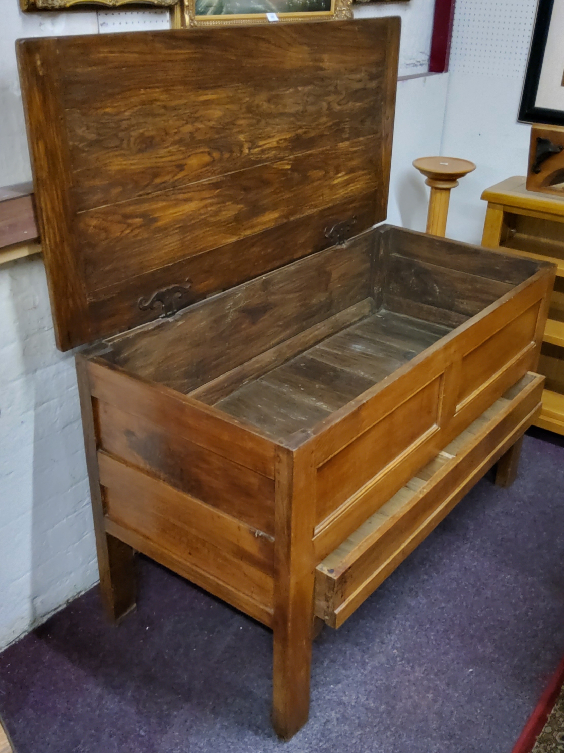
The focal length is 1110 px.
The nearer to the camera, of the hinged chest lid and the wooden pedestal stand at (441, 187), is the hinged chest lid.
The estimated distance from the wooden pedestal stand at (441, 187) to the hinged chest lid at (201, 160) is 4 ft.
